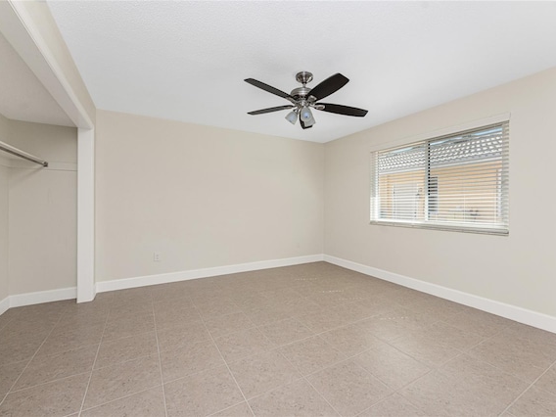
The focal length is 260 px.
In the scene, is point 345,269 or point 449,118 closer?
point 449,118

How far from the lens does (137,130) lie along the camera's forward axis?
389 centimetres

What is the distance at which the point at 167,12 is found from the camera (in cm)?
183

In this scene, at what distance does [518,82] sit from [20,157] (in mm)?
5332

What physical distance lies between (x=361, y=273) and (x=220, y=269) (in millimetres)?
2436

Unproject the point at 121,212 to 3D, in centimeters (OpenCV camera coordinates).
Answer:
(-223, 6, 383)

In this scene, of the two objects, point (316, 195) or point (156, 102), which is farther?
point (316, 195)

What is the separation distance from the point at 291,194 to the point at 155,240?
99.5 inches

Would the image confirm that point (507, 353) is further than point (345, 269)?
No

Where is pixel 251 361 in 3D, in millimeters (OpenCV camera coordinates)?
(-202, 1192, 2011)

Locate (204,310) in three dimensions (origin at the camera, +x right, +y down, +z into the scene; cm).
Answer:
(-84, 117, 300)

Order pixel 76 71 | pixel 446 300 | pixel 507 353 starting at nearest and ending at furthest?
pixel 507 353 → pixel 76 71 → pixel 446 300

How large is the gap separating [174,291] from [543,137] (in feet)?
15.2

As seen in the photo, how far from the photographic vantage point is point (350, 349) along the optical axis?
2.12 metres

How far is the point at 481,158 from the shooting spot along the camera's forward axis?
2.89 metres

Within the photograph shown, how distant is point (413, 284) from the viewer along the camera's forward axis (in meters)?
3.57

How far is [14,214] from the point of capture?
3267 mm

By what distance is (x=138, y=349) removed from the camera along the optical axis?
7.28ft

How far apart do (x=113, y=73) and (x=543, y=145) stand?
436cm

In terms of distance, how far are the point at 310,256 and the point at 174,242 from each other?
8.71ft

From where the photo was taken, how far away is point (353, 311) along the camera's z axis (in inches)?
113

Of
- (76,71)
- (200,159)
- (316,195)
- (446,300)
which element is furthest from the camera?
(316,195)

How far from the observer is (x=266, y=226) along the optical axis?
4.89m
